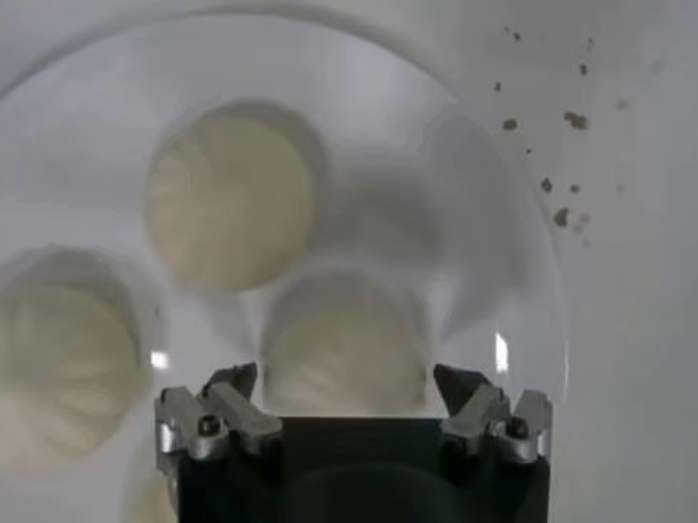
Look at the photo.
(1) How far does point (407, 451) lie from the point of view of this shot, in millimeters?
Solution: around 148 millimeters
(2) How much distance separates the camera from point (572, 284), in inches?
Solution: around 11 inches
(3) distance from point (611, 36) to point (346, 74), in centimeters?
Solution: around 17 centimeters
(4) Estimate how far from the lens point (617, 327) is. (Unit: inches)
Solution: around 11 inches
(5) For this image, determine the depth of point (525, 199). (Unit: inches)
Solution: around 9 inches
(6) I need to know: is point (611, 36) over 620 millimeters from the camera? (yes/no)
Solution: no
